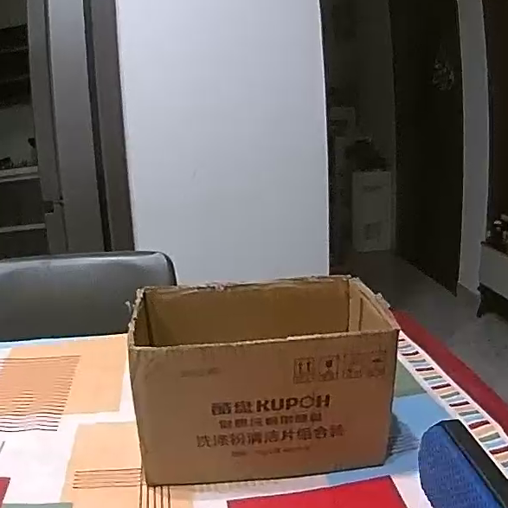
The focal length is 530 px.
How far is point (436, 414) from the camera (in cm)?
54.7
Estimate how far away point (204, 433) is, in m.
0.456
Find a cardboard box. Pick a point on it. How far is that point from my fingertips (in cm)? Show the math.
Where the fingertips would meet: at (198, 411), depth ≈ 13.1 cm
Cardboard box: at (260, 381), depth ≈ 43.9 cm
Forward = object depth - fingertip depth = 43.9 - 13.1 = 30.8 cm
Right of the fingertips ≈ 5.2 cm
Down from the fingertips ≈ 5.6 cm
Distance = √(forward² + right² + down²) = √(30.8² + 5.2² + 5.6²) = 31.7 cm
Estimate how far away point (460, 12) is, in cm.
233.8
